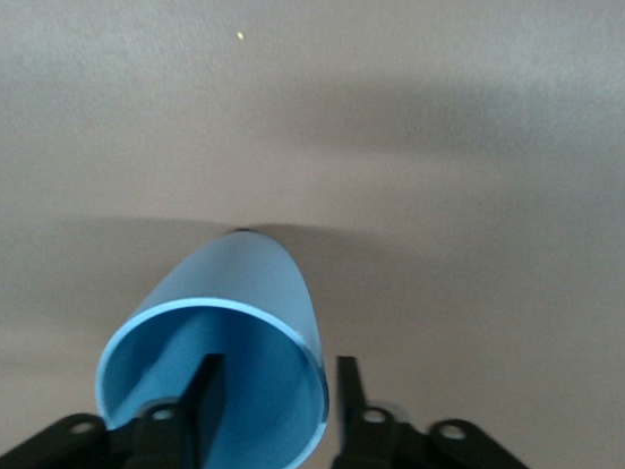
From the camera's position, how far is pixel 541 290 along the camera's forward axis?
260mm

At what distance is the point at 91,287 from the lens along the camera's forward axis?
0.800ft

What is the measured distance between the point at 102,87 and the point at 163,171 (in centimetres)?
4.8

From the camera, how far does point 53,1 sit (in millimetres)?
196

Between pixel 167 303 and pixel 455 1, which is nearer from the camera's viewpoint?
pixel 167 303

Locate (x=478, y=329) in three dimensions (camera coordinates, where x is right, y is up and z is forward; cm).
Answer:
(10.0, -5.7, 26.6)

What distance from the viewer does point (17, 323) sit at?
0.249 meters

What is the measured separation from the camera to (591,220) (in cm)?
24.6

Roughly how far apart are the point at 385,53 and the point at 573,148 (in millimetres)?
113

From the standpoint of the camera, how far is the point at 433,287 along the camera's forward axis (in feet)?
0.837

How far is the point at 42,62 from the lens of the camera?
20.4cm

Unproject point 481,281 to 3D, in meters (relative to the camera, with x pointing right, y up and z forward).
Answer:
(0.098, -0.027, 0.256)

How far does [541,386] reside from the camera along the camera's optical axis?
0.284m

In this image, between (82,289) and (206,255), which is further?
(82,289)

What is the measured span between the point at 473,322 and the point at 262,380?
13.5 centimetres

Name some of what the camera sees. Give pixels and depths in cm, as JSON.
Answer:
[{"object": "cup", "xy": [253, 290], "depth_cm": 14.7}]

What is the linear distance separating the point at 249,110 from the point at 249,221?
0.058 metres

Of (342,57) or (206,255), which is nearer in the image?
(206,255)
